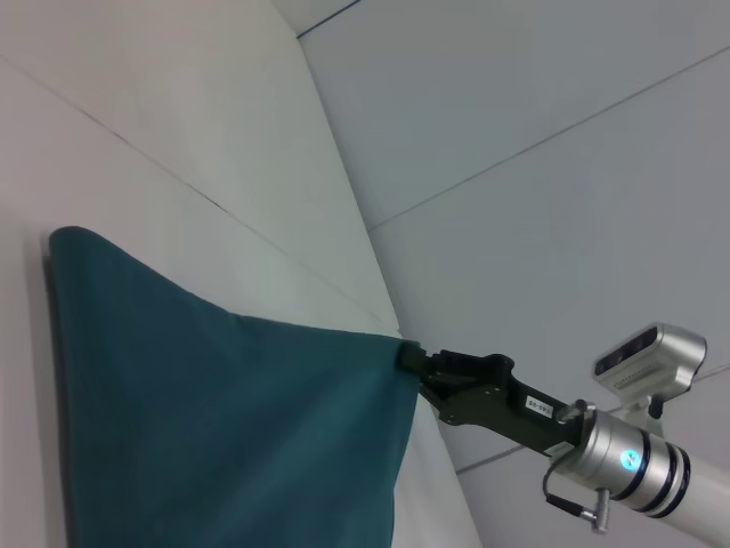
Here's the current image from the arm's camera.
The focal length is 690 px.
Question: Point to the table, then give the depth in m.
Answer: (251, 137), 0.735 m

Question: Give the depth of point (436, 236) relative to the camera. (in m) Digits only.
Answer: 1.028

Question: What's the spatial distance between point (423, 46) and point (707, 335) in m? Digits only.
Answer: 0.605

